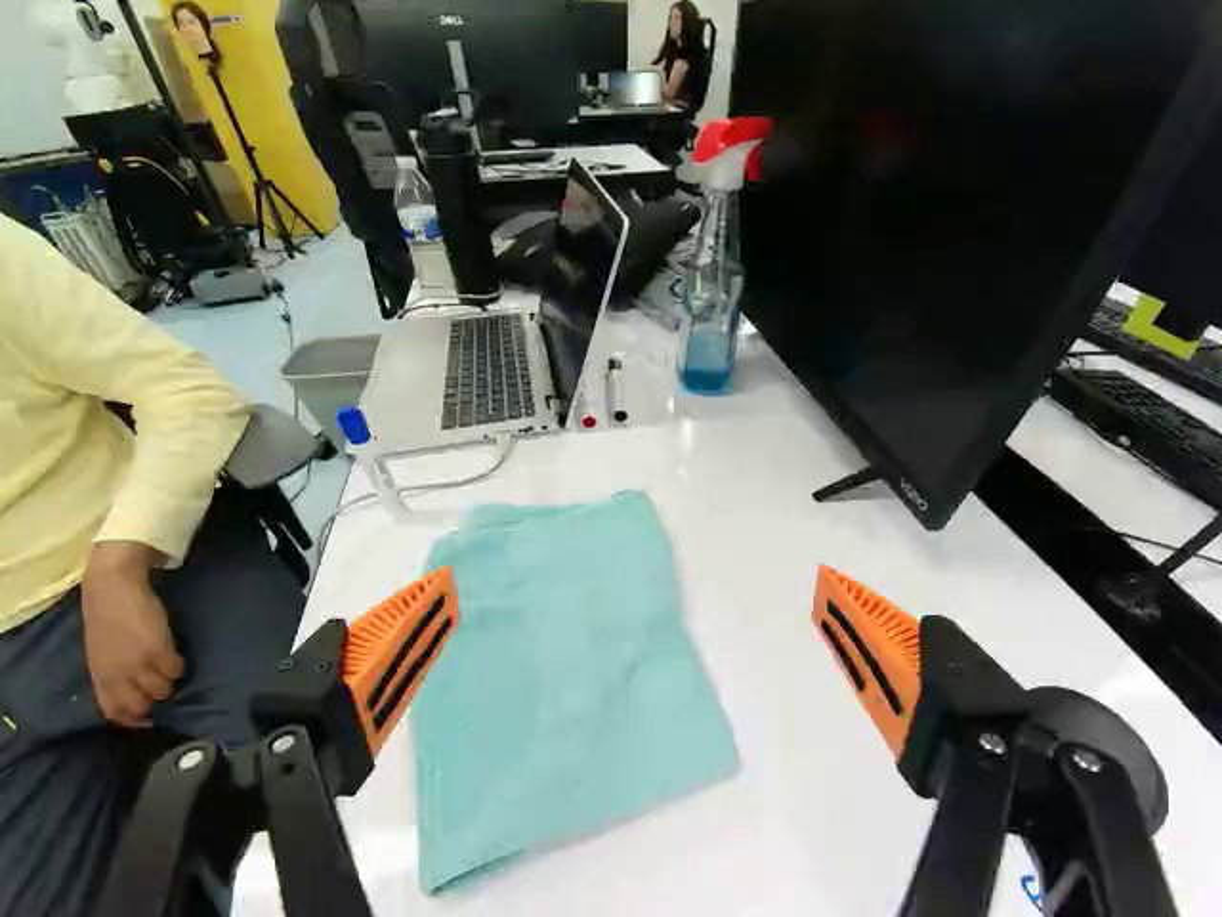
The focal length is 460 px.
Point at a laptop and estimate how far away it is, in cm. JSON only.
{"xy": [466, 373], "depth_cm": 56.4}
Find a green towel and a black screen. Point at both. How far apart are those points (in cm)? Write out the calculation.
Green towel: pixel (573, 688), depth ≈ 29.1 cm
Black screen: pixel (917, 249), depth ≈ 31.9 cm
Gap in the image plane ≈ 37.9 cm
Depth gap = 31.9 − 29.1 = 2.8 cm
Straight-line distance = √(gap in the image plane² + depth gap²) = √(37.9² + 2.8²) = 38.0 cm
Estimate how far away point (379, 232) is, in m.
1.247
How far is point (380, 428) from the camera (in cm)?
48.4
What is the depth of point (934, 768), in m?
0.109
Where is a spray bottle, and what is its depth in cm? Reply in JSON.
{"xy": [711, 289], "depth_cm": 49.2}
